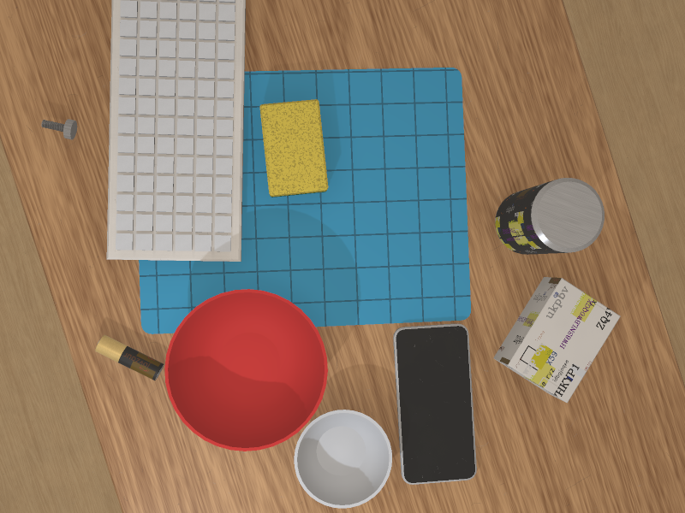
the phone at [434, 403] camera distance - 749 mm.
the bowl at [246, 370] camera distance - 739 mm.
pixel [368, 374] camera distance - 753 mm.
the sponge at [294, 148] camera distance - 725 mm.
